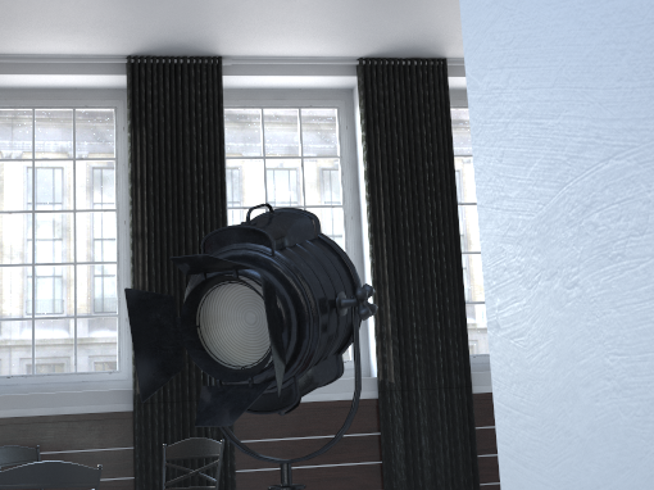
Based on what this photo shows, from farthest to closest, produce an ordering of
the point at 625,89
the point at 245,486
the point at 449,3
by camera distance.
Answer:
the point at 245,486 → the point at 449,3 → the point at 625,89

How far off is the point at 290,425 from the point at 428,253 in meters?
1.42

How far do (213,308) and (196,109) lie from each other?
16.9 ft

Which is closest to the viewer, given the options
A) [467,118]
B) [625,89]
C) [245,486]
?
[625,89]

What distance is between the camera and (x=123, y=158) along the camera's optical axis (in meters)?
7.52

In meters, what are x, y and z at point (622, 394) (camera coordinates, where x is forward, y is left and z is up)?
(2.25, -0.57, -0.28)

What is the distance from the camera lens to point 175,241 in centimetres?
716

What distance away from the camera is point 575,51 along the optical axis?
2.36 metres

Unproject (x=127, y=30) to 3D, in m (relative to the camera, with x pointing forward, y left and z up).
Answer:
(6.67, 1.19, 1.28)

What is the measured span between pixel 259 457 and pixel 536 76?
1014 millimetres

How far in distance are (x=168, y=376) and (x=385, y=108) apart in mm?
5559

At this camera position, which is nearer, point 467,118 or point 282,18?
point 282,18

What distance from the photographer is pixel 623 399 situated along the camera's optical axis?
225cm

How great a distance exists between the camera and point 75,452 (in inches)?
272

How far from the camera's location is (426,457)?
7.33m

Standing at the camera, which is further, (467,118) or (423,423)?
(467,118)

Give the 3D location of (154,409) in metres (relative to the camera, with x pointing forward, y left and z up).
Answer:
(6.99, 1.05, -0.99)

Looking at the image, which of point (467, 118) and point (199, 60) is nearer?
point (199, 60)

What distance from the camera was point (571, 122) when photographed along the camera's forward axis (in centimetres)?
239

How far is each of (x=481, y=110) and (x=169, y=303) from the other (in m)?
1.00

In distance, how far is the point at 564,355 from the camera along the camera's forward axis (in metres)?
2.44

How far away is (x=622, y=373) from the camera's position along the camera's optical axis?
2247mm

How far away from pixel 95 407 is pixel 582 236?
5.10m
